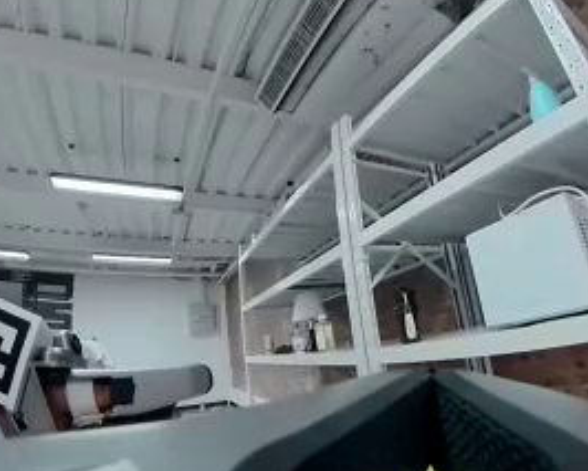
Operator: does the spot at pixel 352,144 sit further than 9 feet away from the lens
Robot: no
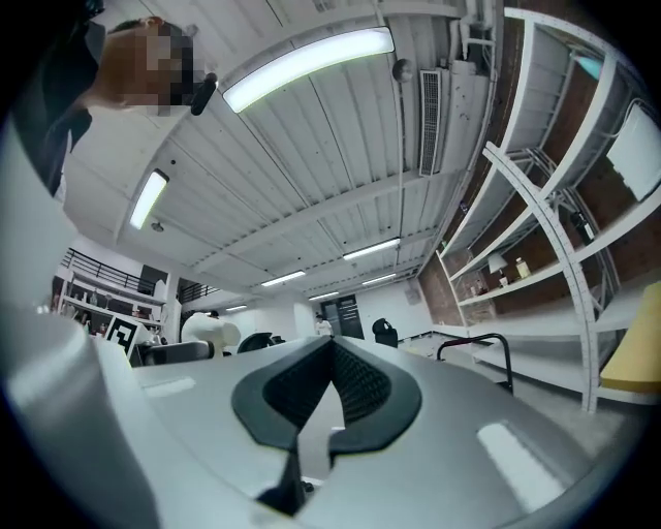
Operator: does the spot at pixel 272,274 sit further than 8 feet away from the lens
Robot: yes
